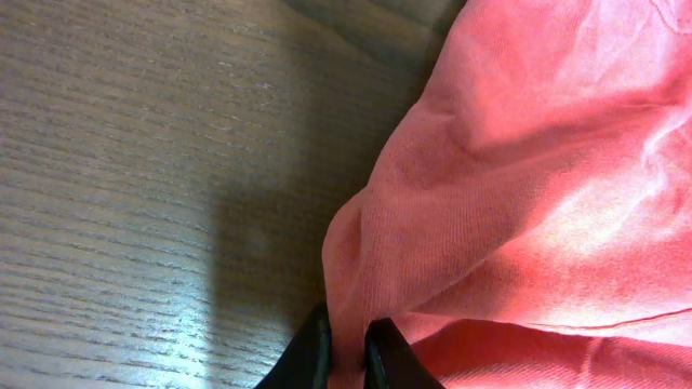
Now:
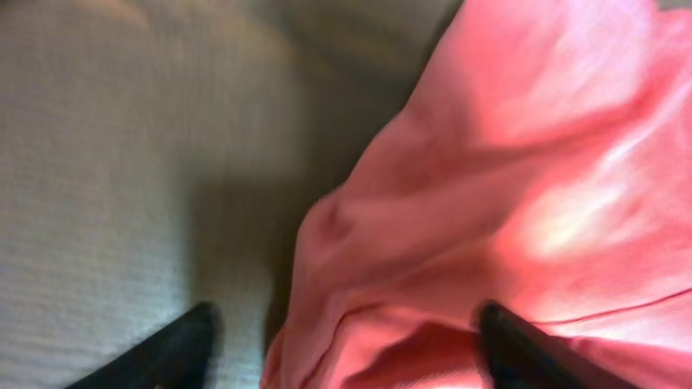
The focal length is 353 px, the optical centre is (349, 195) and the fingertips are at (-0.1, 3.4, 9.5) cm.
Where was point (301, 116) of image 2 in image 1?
[309, 99]
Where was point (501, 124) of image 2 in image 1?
[524, 111]
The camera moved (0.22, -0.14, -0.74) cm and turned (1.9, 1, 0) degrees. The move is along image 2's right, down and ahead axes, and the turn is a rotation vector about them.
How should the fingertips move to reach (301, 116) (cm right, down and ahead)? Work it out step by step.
Match in image 1: (309, 99)
Lens distortion: small
Corrected for the turn = (309, 99) rotated by (-1.9, -1, 0) degrees = (303, 111)
Shift in y = 111 - 116 = -5 px, too small to triangulate
Depth ~ 13.7 cm
Right of the camera = (x - centre x) * depth / focal length = (301 - 349) * 13.7 / 353 = -1.9 cm
Down from the camera = (y - centre y) * depth / focal length = (116 - 195) * 13.7 / 353 = -3.1 cm
Offset = (right, down, depth) - fingertips = (-1.9, -3.1, 13.7) - (-0.1, 3.4, 9.5) = (-1.8, -6.5, 4.2) cm
Is that point where the fingertips would close? no
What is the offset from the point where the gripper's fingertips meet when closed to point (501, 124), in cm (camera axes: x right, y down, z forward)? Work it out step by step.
Match in image 1: (524, 111)
Lens distortion: small
Corrected for the turn = (524, 111) rotated by (-1.9, -1, 0) degrees = (515, 124)
Shift in x = 515 - 501 = 14 px
Pixels from centre = 515 - 349 = 166 px
Depth = (focal length * move right - pixels from centre * move ahead) / shift = (353 * 0.22 - 166 * (-0.74)) / 14 = (77.66 - (-122.84)) / 14 = 200.5 / 14 = 14.3 cm
Right of the camera = (x - centre x) * depth / focal length = (501 - 349) * 14.3 / 353 = 6.2 cm
Down from the camera = (y - centre y) * depth / focal length = (124 - 195) * 14.3 / 353 = -2.9 cm
Offset = (right, down, depth) - fingertips = (6.2, -2.9, 14.3) - (-0.1, 3.4, 9.5) = (6.3, -6.3, 4.8) cm
Is that point where the fingertips would close? no
